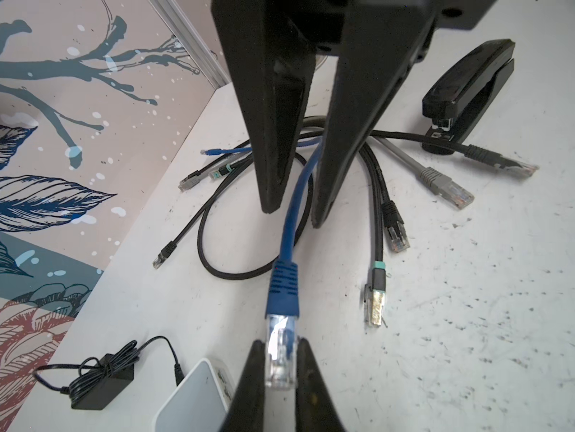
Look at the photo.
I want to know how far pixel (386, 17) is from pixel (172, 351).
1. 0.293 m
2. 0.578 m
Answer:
1
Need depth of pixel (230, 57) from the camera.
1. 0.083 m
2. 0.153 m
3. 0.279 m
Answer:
1
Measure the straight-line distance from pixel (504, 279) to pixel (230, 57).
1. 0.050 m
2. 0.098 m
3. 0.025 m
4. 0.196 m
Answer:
4
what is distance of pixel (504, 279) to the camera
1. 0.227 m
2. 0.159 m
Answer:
2
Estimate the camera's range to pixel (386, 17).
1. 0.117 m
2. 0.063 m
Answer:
2
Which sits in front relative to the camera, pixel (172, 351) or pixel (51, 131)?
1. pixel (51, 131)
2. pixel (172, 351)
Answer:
2
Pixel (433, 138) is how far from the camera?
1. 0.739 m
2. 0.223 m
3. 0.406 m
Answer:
2
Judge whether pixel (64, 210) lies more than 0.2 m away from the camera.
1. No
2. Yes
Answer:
2
